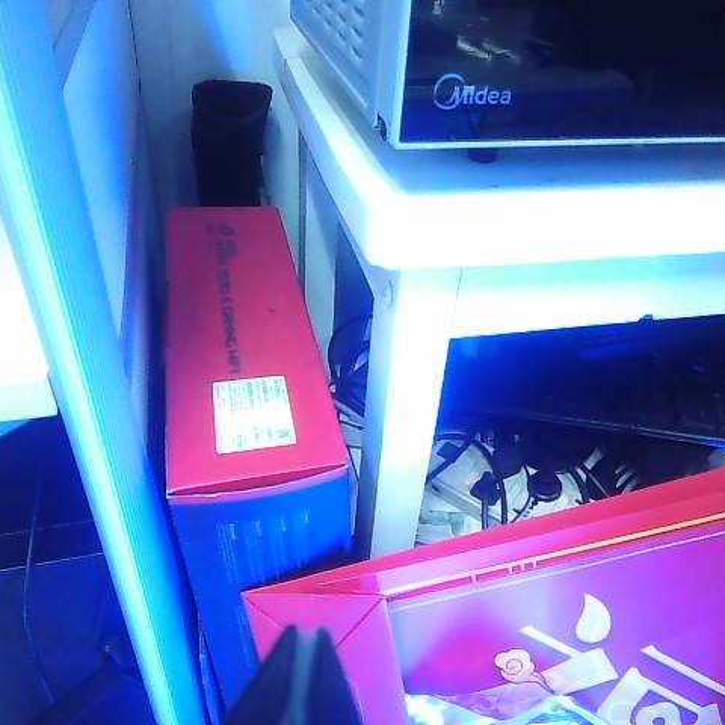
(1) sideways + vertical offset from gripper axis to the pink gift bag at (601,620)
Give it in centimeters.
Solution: The alignment correction needed for the pink gift bag at (601,620) in gripper coordinates is 16.0 cm to the right and 29.3 cm down.
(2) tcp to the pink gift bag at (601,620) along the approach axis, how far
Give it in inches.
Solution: Along the tool axis, the pink gift bag at (601,620) sits beyond the tool tip by 10.1 in.
